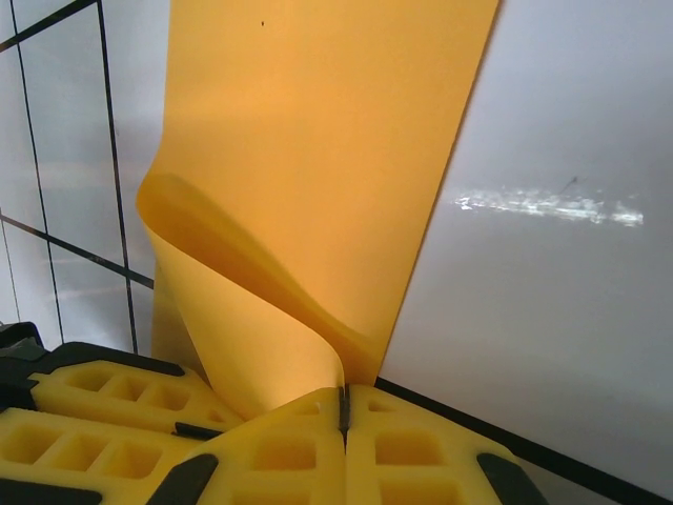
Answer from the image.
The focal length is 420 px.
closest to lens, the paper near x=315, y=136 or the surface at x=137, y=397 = paper near x=315, y=136
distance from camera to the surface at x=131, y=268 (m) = 0.163
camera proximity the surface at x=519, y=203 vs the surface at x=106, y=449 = surface at x=519, y=203
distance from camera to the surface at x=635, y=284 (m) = 0.057
